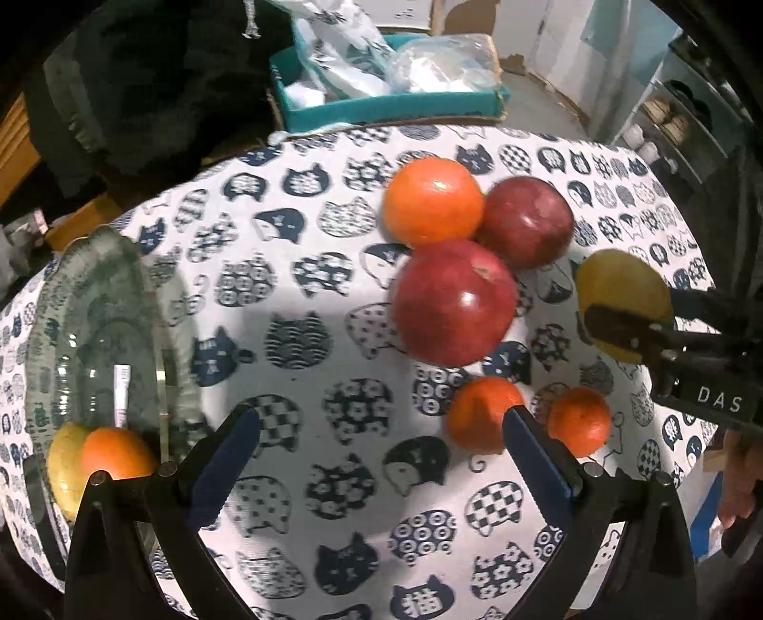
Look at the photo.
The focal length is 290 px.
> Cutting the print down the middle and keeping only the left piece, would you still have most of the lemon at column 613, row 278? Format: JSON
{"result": "no"}
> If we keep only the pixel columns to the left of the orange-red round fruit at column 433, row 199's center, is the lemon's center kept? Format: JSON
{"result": "no"}
